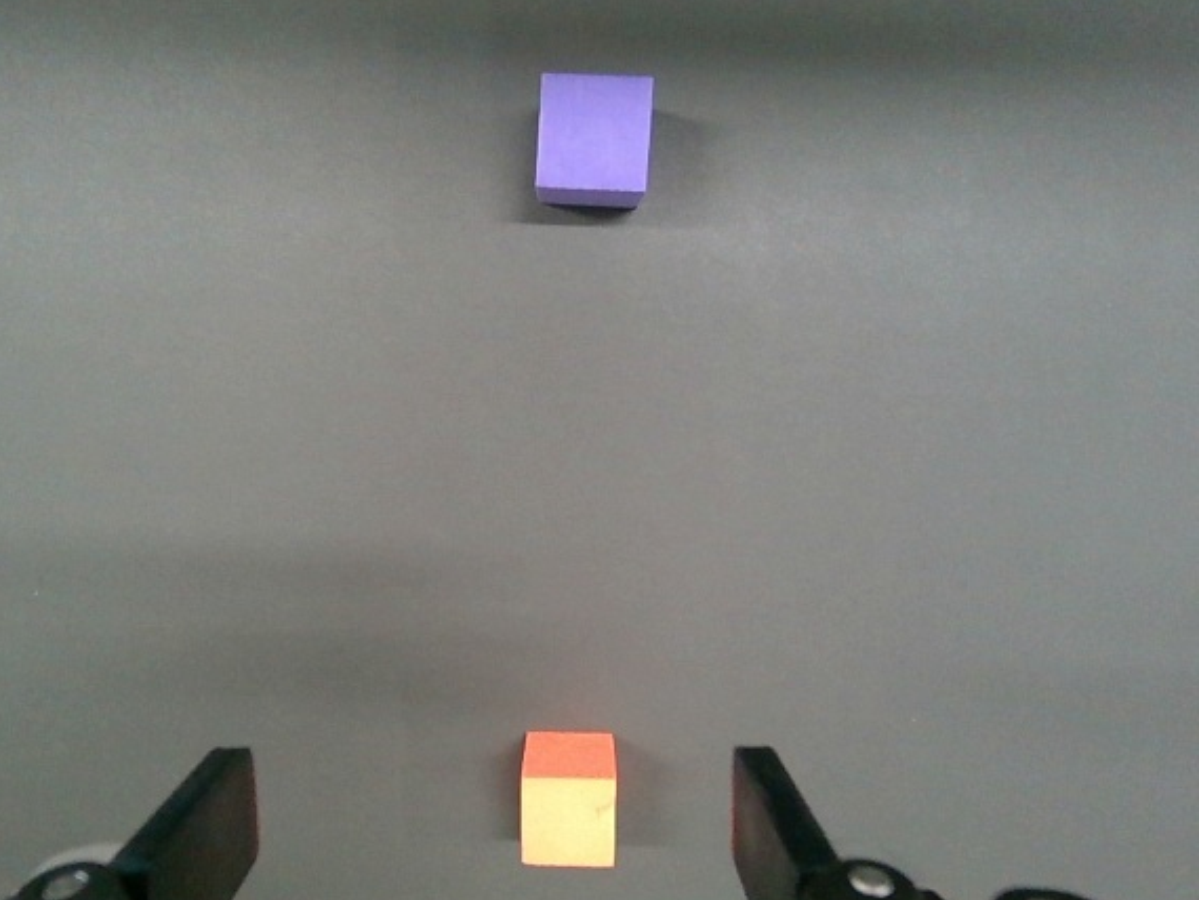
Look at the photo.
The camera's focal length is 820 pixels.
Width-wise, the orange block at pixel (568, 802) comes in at 0.061 meters.
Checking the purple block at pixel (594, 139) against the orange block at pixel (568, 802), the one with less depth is the purple block.
